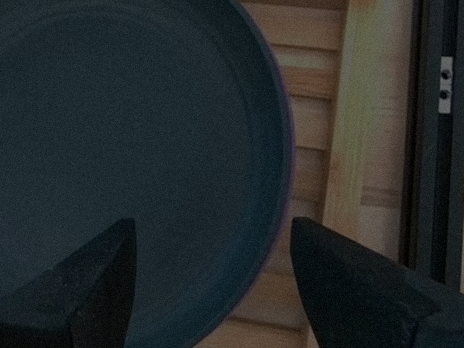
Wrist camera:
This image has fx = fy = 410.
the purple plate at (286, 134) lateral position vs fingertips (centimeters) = right: 3.2
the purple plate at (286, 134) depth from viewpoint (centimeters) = 16.4
